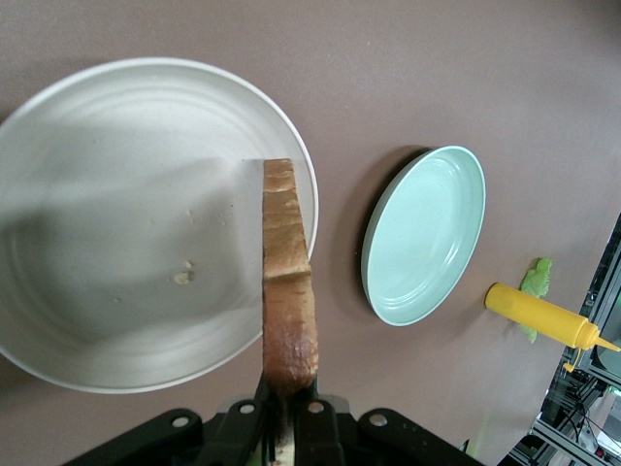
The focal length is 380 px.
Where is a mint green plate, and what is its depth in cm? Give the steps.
Location: (423, 230)
Endpoints: (389, 322), (455, 146)
Size in the image = sqrt((455 - 389)**2 + (322 - 146)**2) = 188 px
True size ~ 19.3 cm
Depth = focal length * true size / size in the image = 380 * 19.3 / 188 = 39.0 cm
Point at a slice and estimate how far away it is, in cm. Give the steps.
Location: (289, 327)
Endpoints: (263, 278), (310, 278)
Size in the image = 310 - 263 = 47 px
True size ~ 1.6 cm
Depth = focal length * true size / size in the image = 380 * 1.6 / 47 = 12.9 cm
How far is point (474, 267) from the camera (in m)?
0.552
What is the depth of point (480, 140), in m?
0.444
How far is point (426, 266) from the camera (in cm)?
44.8
